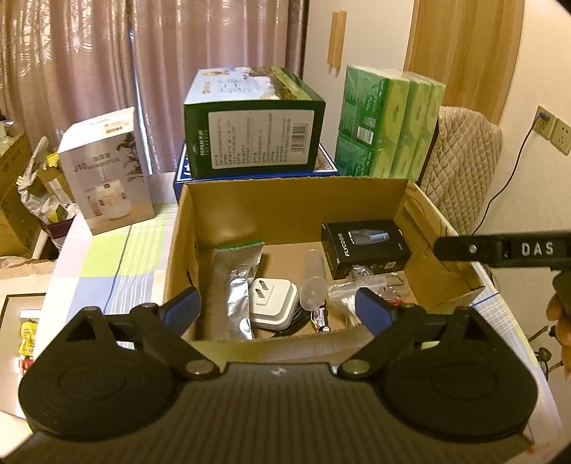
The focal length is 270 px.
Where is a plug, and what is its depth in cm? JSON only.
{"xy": [274, 298], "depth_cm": 31.6}
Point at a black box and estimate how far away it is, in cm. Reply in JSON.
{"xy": [375, 245], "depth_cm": 38.6}
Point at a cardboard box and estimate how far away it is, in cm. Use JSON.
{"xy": [250, 121], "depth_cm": 35.5}
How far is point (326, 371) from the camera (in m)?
0.059
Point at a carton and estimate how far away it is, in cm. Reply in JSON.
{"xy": [100, 161], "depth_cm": 34.1}
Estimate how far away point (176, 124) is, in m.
1.284
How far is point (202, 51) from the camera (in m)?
1.077
